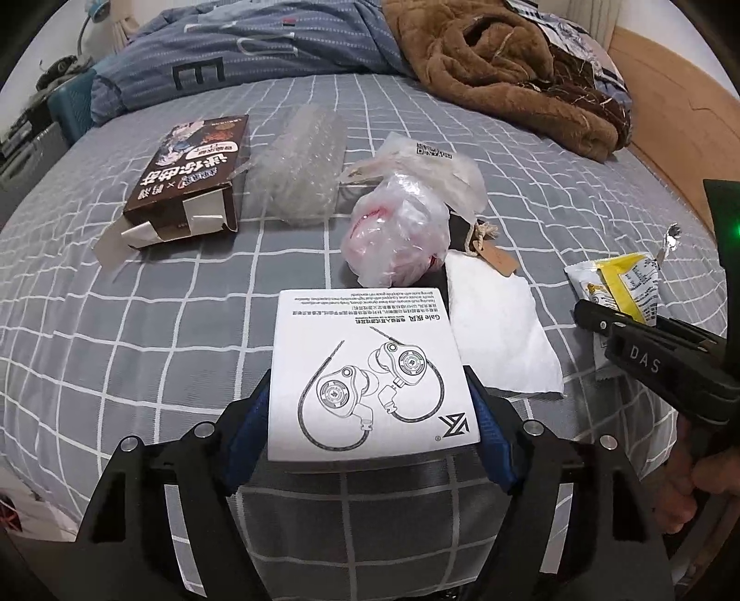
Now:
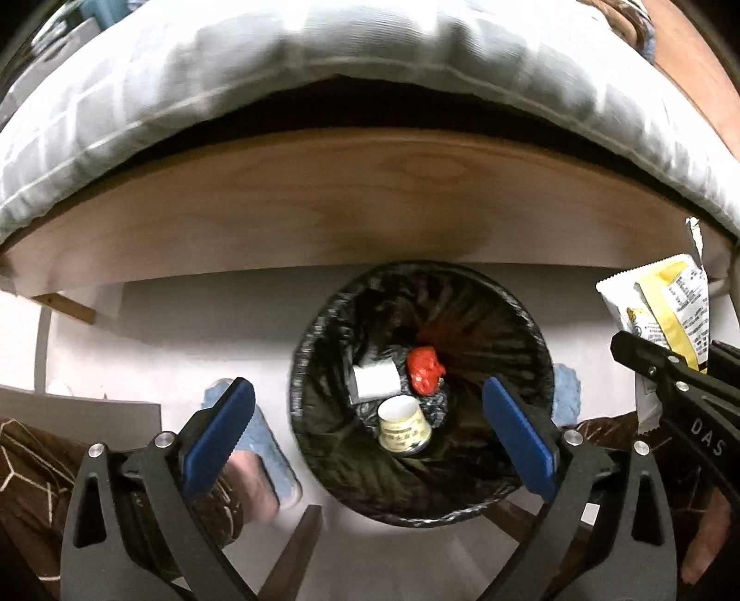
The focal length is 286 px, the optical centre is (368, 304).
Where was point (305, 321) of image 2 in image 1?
hidden
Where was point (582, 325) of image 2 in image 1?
hidden
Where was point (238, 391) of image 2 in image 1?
on the gripper
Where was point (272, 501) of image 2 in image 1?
out of view
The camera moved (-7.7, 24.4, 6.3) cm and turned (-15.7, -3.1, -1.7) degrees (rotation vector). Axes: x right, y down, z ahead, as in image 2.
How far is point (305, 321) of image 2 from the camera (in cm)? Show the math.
In image 1: hidden, so can't triangulate
Estimated depth ≈ 53.9 cm
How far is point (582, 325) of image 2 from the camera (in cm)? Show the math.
In image 1: hidden, so can't triangulate
Estimated depth ≈ 54.3 cm
